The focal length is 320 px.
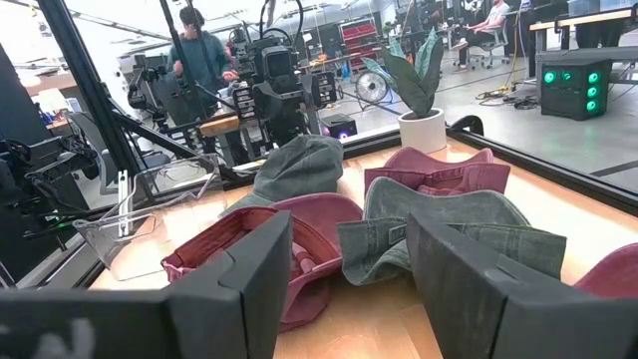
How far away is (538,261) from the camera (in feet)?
0.95

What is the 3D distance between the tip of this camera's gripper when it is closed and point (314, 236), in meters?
0.33

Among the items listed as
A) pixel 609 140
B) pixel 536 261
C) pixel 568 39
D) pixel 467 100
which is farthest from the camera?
pixel 467 100

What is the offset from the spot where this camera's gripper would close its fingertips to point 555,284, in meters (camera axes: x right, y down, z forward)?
(0.036, 0.002, -0.046)

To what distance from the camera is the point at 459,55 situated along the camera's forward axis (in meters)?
4.65

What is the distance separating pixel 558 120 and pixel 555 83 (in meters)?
0.36

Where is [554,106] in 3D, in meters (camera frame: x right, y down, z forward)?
(2.367, -0.737, 3.216)

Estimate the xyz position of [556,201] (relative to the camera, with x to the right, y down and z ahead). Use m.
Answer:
(0.319, 0.029, 0.430)

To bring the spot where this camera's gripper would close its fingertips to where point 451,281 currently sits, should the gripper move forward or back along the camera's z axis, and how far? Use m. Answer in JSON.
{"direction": "back", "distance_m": 0.030}

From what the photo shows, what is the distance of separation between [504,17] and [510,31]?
31.0 cm

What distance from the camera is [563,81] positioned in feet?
9.98

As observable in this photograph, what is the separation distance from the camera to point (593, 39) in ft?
9.92

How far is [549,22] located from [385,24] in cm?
168.4

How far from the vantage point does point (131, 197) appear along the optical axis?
69.5 centimetres

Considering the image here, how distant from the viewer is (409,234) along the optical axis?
0.353ft

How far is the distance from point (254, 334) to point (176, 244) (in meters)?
0.48

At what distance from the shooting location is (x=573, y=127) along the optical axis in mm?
2941

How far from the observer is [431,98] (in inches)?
26.74

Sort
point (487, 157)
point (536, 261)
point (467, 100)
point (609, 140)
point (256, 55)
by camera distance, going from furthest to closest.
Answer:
point (467, 100), point (609, 140), point (256, 55), point (487, 157), point (536, 261)

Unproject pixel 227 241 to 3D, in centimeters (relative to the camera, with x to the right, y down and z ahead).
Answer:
(-12.3, 8.5, 45.1)

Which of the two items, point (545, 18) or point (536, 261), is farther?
point (545, 18)

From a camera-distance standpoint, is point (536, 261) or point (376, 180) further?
point (376, 180)

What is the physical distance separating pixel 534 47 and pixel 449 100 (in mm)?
1081

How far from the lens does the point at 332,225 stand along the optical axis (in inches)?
17.59

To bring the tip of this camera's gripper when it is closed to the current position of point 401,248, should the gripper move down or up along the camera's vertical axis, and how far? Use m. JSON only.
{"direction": "down", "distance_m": 0.043}

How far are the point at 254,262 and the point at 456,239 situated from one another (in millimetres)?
51

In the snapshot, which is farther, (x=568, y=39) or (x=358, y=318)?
(x=568, y=39)
